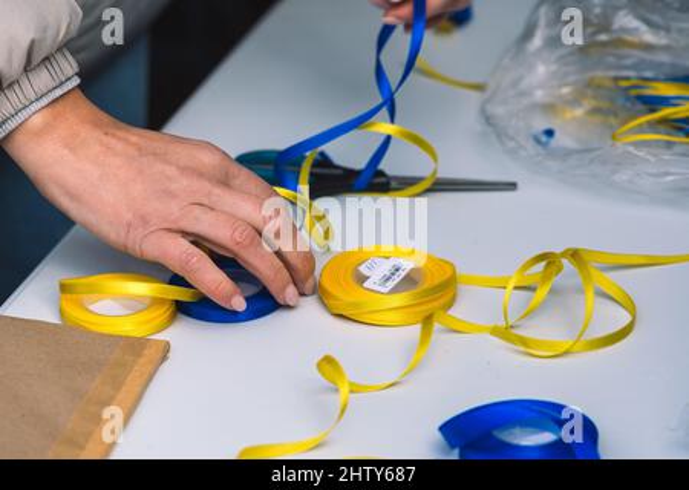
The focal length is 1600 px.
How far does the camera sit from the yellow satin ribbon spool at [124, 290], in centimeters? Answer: 91.7 centimeters.
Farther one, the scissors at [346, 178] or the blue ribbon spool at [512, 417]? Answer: The scissors is further.
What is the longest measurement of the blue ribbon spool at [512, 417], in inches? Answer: Somewhere around 3.2 inches.
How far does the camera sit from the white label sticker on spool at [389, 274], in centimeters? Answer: The camera is 93.6 centimeters from the white label sticker on spool at [389, 274].
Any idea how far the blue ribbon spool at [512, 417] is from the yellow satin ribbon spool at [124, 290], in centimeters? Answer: That's roughly 23.8 centimeters.
